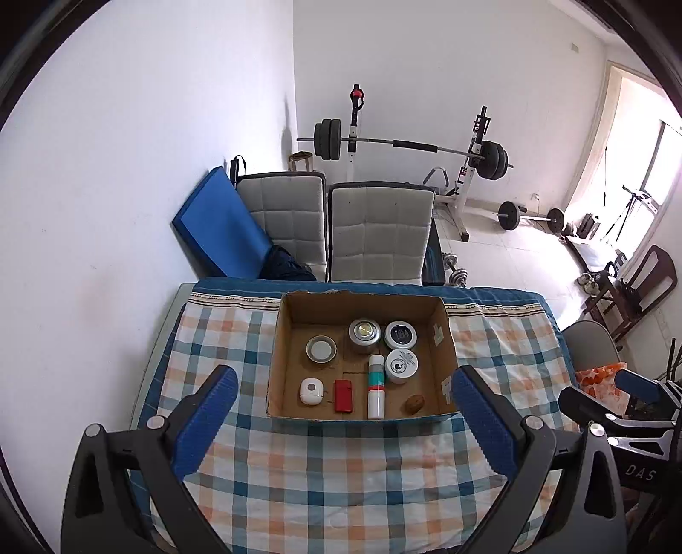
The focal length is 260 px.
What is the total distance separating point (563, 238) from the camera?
2.112 meters

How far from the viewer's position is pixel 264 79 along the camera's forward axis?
103.1 centimetres

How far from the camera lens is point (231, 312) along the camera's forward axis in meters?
0.603

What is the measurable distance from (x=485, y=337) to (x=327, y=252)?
663 mm

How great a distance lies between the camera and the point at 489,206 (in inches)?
90.42

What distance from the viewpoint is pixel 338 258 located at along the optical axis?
40.24 inches

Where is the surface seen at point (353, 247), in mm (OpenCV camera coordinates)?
(38, -165, 992)

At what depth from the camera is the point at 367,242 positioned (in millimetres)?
985

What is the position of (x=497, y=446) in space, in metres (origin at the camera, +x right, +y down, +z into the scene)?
(0.053, 0.054, 0.067)

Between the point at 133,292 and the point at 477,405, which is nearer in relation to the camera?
the point at 477,405

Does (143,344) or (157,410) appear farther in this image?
(143,344)

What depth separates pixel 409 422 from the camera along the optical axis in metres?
0.404

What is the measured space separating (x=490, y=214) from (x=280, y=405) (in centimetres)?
265.2

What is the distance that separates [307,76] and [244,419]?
2.202 meters

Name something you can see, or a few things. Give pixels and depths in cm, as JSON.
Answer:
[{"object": "red lighter-like block", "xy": [343, 395], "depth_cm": 48.3}, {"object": "checked cloth", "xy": [324, 477], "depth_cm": 38.2}, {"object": "barbell rack", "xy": [409, 145], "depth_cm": 163.3}, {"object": "blue mat", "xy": [218, 226], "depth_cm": 77.9}, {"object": "open cardboard box", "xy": [294, 311], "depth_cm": 55.9}]

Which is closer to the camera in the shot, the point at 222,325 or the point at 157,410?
the point at 157,410

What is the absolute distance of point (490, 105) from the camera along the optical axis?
1.516 m

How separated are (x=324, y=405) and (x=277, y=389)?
0.328 ft
